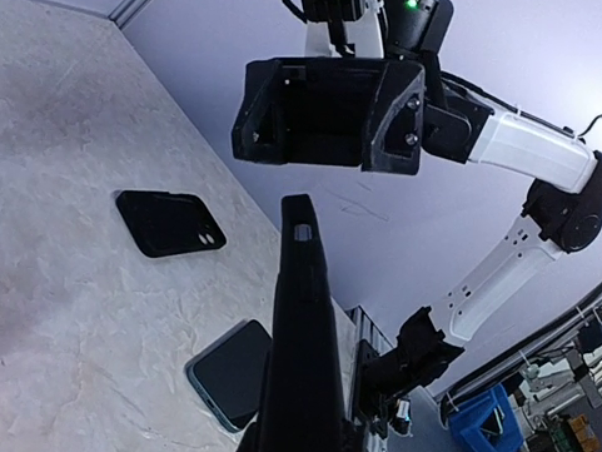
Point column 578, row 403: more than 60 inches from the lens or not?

Yes

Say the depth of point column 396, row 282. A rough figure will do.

~32 inches

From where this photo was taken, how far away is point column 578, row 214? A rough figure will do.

~17 inches

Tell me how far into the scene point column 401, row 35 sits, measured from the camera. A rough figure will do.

~12 inches

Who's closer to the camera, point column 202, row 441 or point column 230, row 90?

Point column 202, row 441

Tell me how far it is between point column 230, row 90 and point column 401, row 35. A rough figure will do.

~21 inches

